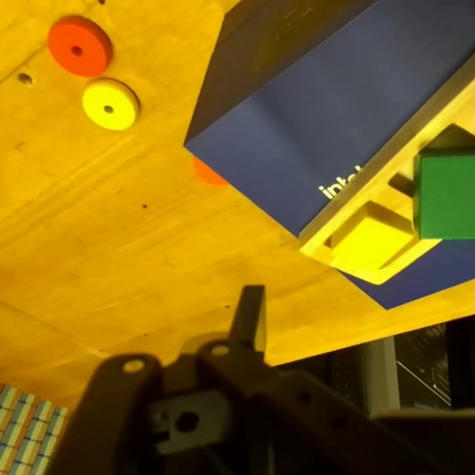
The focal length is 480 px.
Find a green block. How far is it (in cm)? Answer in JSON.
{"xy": [458, 198], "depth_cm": 19.1}
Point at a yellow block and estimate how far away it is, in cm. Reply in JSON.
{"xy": [373, 236], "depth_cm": 23.4}
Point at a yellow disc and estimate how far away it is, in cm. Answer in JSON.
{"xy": [109, 101], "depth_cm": 33.5}
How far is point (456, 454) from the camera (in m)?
0.09
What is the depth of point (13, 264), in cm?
50.8
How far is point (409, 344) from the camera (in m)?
1.10
